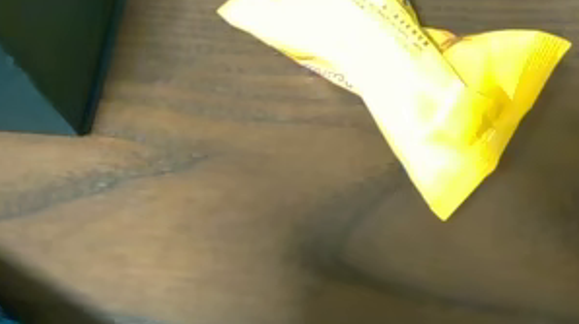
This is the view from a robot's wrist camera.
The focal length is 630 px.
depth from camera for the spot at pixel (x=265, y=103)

around 231 millimetres

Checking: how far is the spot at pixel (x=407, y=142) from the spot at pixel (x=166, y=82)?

around 96 millimetres

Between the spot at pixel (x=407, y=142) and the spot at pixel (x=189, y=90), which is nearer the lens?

the spot at pixel (x=407, y=142)

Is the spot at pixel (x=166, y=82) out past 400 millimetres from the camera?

nope

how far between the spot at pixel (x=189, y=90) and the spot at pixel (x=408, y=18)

around 86 millimetres

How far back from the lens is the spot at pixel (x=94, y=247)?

around 214 millimetres

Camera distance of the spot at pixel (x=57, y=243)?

around 216 millimetres

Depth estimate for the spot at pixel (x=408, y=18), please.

around 197 millimetres

